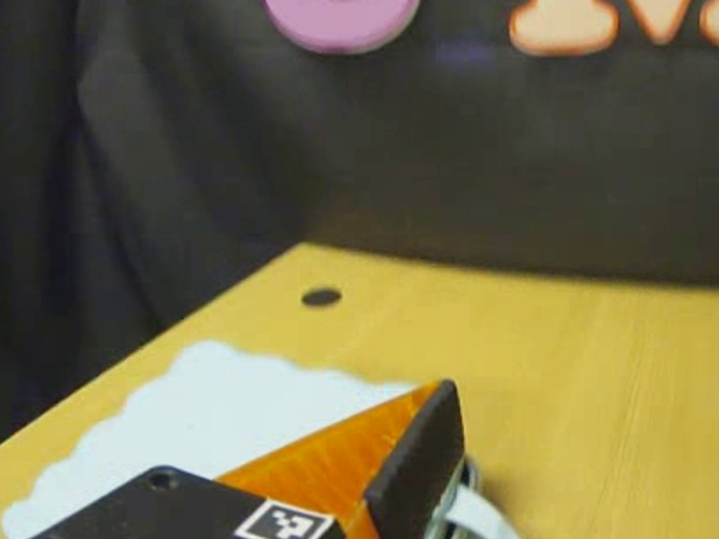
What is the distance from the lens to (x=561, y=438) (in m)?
0.45

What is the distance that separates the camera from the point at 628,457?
1.336 feet

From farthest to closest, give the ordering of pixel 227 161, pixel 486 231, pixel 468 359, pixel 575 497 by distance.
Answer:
pixel 227 161
pixel 486 231
pixel 468 359
pixel 575 497

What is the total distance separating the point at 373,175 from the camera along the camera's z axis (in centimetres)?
75.1

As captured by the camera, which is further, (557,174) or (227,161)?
(227,161)

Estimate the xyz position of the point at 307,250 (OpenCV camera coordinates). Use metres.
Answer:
(-0.080, -0.029, 0.884)

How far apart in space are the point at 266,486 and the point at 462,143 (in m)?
0.60

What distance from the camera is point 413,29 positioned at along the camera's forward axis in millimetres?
599

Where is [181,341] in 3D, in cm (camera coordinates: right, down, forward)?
(-23.3, 11.0, 70.1)

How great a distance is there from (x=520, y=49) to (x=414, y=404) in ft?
1.72

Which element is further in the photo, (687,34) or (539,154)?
(539,154)

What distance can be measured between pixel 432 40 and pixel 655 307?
1.409ft

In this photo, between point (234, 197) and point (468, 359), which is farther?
point (234, 197)

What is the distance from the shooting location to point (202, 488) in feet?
0.35

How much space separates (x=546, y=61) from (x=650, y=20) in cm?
12.4

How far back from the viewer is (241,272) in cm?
102.7

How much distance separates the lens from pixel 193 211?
39.44 inches

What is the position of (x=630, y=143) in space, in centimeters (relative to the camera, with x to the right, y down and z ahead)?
(29.1, -15.3, 55.1)

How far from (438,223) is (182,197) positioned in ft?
1.64

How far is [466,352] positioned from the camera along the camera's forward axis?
591 millimetres

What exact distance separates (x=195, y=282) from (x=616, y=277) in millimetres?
794

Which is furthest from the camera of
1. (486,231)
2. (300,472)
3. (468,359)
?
(486,231)

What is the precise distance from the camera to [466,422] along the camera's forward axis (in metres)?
0.50
